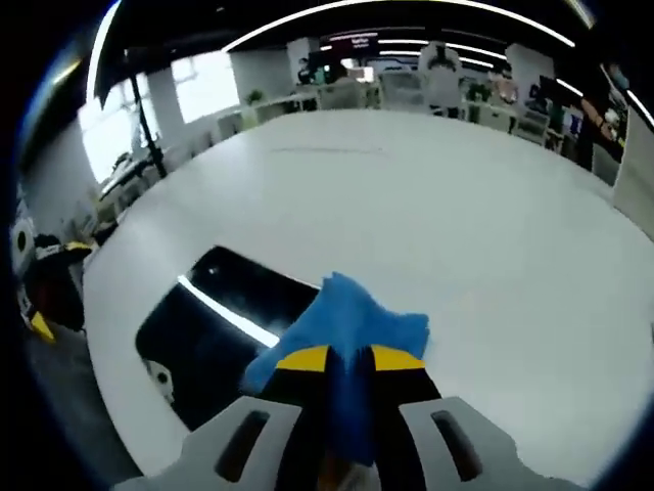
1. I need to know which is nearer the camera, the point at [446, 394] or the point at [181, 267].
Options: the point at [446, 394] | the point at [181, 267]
the point at [446, 394]
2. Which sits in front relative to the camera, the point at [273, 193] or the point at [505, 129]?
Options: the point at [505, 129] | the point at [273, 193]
the point at [273, 193]
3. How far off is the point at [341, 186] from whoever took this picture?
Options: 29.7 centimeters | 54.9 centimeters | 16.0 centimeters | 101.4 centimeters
29.7 centimeters
